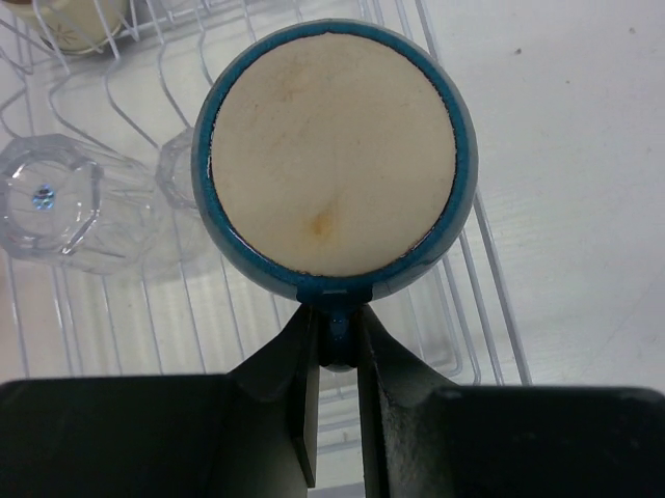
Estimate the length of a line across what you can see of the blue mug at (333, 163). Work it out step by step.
True size ≈ 7.3 cm
Opposite edges: (233, 263), (435, 62)
Size in pixels = sqrt((435 - 233)^2 + (263 - 62)^2) = 285 px
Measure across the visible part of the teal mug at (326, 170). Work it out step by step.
True size ≈ 7.3 cm
Opposite edges: (233, 263), (435, 62)
Size in pixels = sqrt((435 - 233)^2 + (263 - 62)^2) = 285 px
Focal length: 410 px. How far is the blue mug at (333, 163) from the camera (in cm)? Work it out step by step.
Distance from the camera = focal length * true size / size in pixels = 410 * 7.3 / 285 = 10.5 cm
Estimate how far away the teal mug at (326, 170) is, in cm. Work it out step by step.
Distance from the camera = focal length * true size / size in pixels = 410 * 7.3 / 285 = 10.5 cm
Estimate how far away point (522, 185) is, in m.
0.280
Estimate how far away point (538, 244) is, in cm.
27.6
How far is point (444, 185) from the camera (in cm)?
10.1
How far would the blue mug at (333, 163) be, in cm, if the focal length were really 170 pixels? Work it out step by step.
Distance from the camera = focal length * true size / size in pixels = 170 * 7.3 / 285 = 4.4 cm
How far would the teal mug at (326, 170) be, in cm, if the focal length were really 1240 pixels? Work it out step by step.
Distance from the camera = focal length * true size / size in pixels = 1240 * 7.3 / 285 = 31.8 cm
